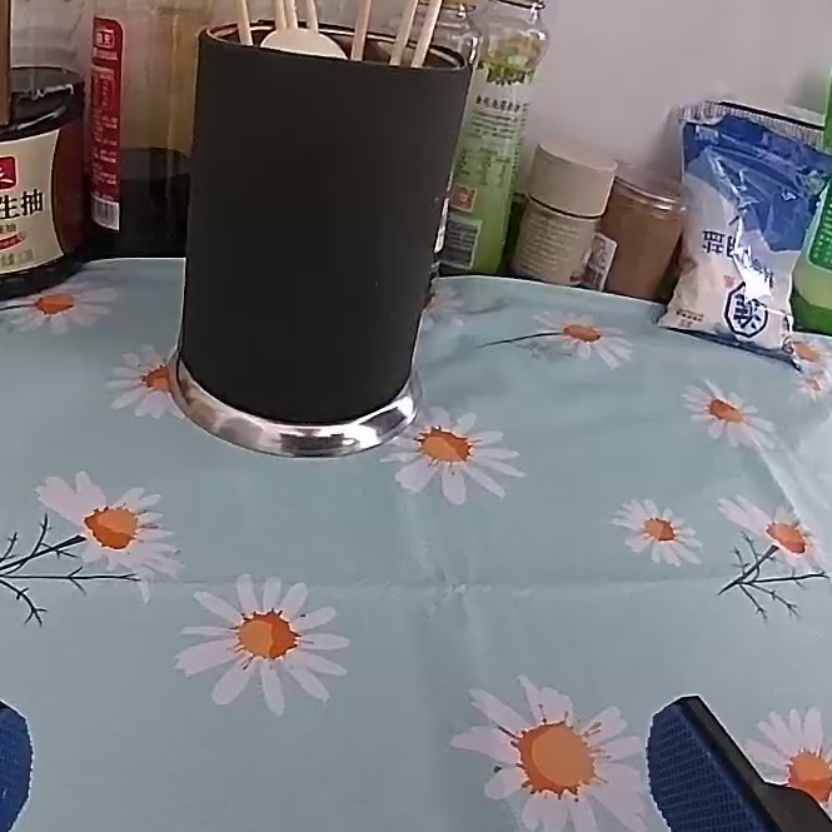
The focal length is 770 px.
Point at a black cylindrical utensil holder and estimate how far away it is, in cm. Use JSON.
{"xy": [323, 160], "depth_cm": 25.1}
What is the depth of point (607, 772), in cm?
23.2
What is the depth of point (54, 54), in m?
0.357
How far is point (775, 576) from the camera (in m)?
0.311
